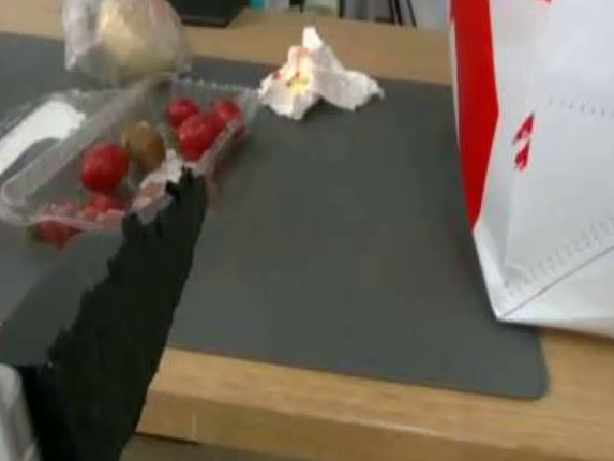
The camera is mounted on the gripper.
less depth (point (129,3) vs point (608,15)) - point (608,15)
further back: point (410,67) or point (476,411) - point (410,67)
point (462,55)/point (597,228) farther from lens - point (462,55)
camera-to-point (596,9) distance - 8.7 inches
